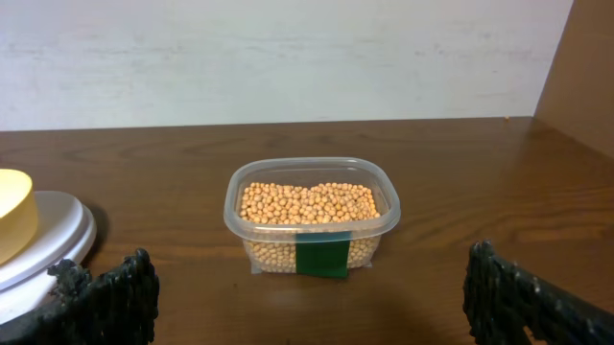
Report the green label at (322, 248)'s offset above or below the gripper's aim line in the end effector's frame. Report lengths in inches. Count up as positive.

-4.0

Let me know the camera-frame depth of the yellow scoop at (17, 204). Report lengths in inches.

10.1

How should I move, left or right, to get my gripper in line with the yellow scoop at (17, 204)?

left

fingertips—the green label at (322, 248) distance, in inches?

6.9

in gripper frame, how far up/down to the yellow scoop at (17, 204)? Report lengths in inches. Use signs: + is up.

-2.4

